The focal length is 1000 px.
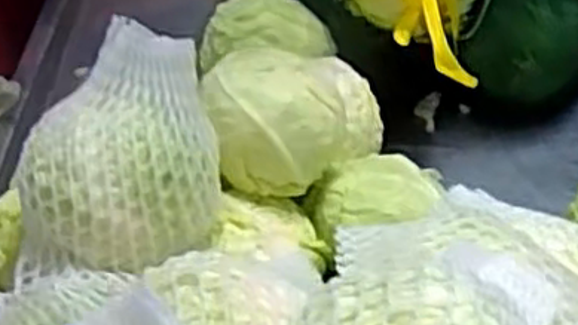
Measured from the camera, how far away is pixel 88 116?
1.995 feet

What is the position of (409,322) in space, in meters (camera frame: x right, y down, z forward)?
(0.052, 0.069, 0.433)

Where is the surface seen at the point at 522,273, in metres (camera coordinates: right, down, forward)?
(0.120, 0.057, 0.516)

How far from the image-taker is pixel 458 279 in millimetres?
461

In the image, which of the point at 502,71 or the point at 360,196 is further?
the point at 502,71

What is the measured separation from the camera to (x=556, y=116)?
2.985 feet

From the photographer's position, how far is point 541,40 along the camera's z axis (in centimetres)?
84.8

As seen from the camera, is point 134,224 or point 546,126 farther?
point 546,126

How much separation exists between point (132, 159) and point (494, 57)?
15.38 inches

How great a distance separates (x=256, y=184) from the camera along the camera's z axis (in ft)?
2.280

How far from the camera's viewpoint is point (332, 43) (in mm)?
866

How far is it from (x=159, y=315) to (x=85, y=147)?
0.600ft

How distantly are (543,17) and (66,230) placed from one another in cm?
45.1

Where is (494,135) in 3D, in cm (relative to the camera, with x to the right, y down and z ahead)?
(18.5, -2.4, 90.5)

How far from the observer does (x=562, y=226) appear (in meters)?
0.668

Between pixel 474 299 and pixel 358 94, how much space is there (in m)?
0.361

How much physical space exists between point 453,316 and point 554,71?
494mm

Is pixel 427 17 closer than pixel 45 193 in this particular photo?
No

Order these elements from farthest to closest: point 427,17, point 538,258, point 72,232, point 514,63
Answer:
point 514,63 → point 427,17 → point 72,232 → point 538,258

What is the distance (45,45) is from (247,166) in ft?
1.732

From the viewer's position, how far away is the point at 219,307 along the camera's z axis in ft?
1.675

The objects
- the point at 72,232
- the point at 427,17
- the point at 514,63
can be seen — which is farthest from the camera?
the point at 514,63

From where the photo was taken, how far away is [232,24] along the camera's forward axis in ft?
2.753
